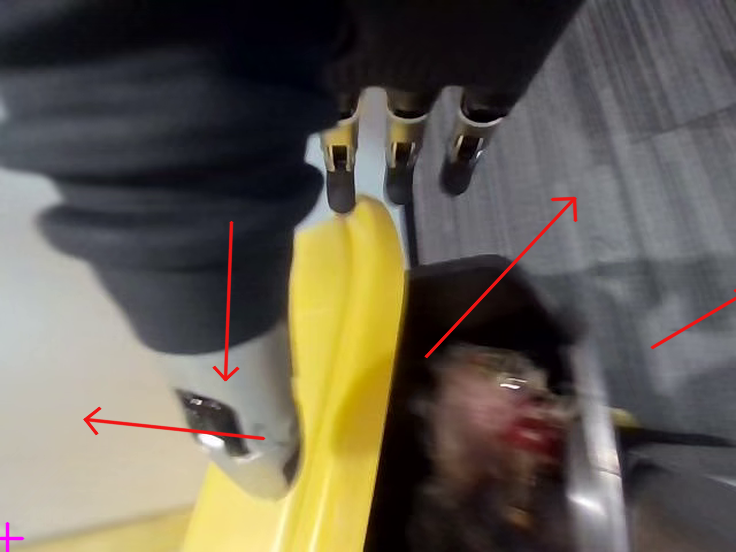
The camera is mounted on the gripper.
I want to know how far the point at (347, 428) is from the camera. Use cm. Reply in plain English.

The depth is 14.6cm.

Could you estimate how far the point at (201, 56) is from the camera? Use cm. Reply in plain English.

Maybe 3.8cm.

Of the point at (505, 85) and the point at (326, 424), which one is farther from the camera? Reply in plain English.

The point at (326, 424) sits farther back.

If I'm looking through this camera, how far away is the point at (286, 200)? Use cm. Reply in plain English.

5.4cm or so.

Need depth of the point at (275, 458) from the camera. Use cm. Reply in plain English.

Looks like 7.9cm.

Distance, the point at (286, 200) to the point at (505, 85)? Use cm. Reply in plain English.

Just about 4.4cm.

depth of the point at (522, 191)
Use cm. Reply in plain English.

Depth: 65.9cm.

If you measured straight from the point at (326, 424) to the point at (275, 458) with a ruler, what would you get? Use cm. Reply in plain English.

That's roughly 6.8cm.

